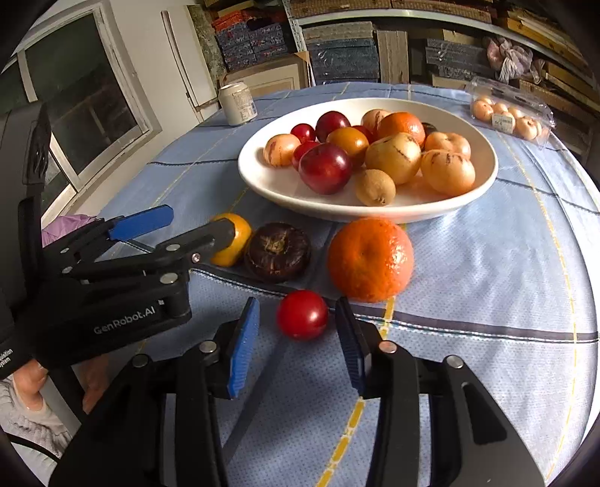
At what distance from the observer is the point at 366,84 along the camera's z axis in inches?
17.23

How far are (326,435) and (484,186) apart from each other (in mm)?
174

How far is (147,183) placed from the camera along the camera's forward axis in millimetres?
334

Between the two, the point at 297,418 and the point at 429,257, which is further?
the point at 429,257

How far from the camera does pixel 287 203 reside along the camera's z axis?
0.143 m

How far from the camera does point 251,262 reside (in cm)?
14.2

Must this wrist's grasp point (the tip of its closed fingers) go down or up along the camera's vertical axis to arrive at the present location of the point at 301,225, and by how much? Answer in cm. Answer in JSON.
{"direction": "up", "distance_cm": 5.3}

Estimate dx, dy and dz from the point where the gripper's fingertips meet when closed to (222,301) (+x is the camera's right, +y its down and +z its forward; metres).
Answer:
(-0.052, 0.002, 0.021)

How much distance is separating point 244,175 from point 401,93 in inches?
16.36

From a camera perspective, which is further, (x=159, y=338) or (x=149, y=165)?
(x=149, y=165)

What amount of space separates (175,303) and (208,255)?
46 millimetres

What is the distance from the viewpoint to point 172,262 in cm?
8.9

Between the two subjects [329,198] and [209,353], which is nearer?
[209,353]

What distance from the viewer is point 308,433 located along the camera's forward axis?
86mm

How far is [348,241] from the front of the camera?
111 millimetres

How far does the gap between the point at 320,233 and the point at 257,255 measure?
0.171 feet

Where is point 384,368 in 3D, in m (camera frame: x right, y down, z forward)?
(0.030, 0.042, 0.067)

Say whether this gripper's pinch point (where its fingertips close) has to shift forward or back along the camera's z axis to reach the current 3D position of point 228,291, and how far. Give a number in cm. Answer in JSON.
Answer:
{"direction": "forward", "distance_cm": 2.6}

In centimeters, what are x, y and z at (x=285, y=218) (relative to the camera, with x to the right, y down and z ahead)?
(-0.9, -2.3, 18.9)

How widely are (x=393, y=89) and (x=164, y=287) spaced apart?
0.547 meters

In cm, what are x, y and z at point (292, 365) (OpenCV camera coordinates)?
(-0.2, 6.4, 11.3)

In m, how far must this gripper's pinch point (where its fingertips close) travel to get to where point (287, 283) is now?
0.023

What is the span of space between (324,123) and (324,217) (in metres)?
0.134

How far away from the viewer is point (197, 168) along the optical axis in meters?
0.315

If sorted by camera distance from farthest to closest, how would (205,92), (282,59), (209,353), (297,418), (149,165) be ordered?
(205,92), (282,59), (149,165), (297,418), (209,353)

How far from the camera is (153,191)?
0.310 metres

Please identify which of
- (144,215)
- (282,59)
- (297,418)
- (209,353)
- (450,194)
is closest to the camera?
(209,353)
